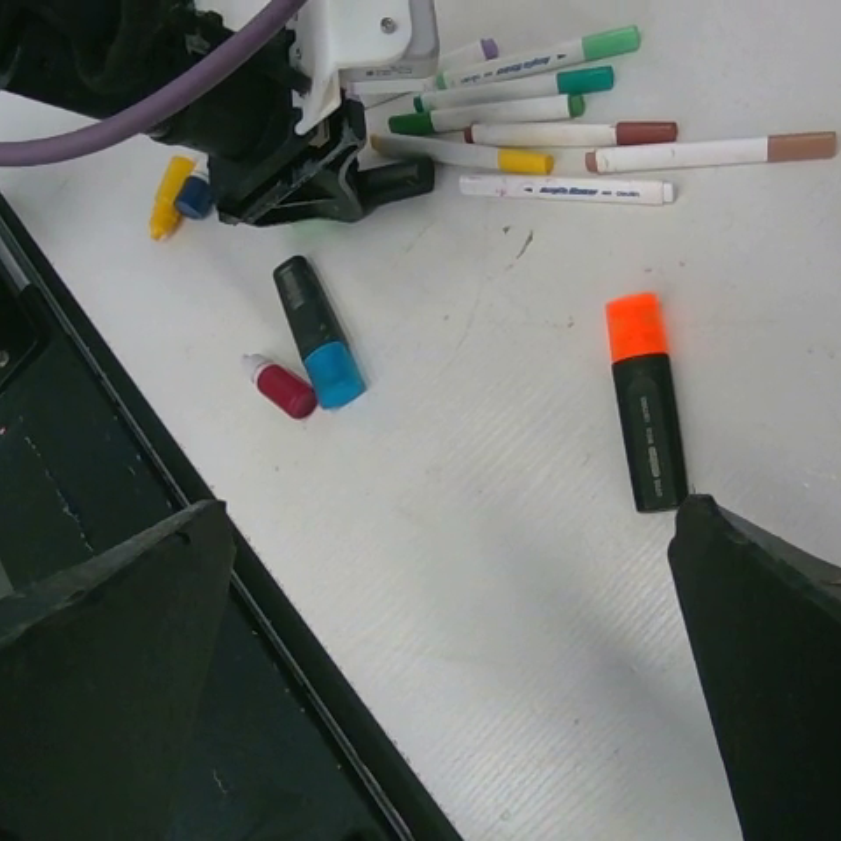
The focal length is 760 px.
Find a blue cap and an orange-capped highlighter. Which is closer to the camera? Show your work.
Blue cap: pixel (333, 375), depth ≈ 42.7 cm
Orange-capped highlighter: pixel (633, 314), depth ≈ 36.6 cm
Comparison: 36.6 < 42.7
Answer: orange-capped highlighter
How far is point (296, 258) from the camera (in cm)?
46.8
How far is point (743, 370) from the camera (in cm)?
35.6
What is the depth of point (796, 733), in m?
0.096
